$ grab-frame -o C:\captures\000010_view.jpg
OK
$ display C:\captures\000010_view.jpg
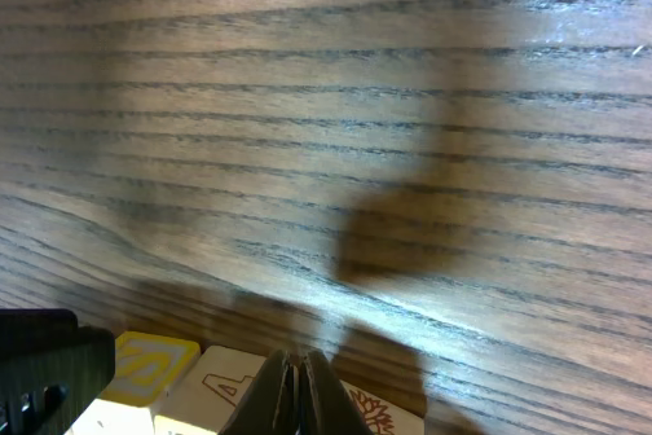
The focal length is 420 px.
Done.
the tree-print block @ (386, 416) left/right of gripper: Right.
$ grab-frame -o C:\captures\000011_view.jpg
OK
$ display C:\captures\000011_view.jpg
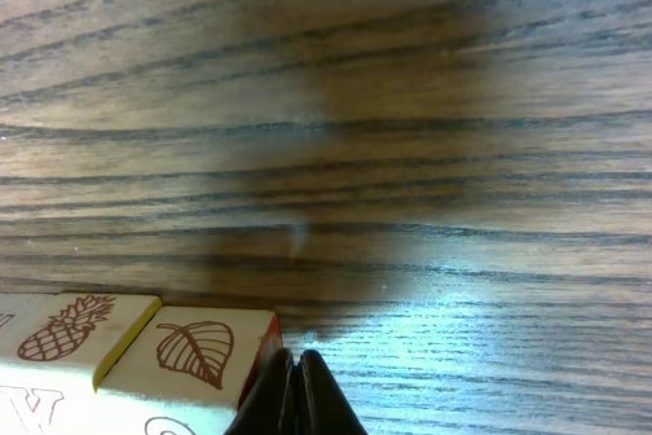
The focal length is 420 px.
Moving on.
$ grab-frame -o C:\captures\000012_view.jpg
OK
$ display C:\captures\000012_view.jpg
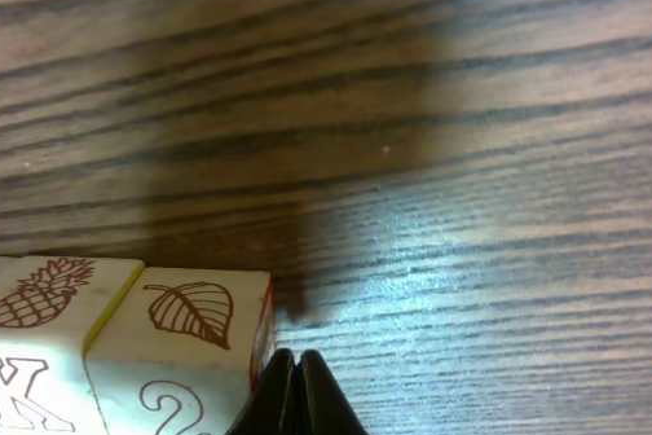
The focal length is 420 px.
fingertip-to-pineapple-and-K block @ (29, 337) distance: 0.05 m.
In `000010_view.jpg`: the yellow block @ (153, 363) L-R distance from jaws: 0.04 m to the left.
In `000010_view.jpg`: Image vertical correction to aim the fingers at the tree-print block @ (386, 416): Down.
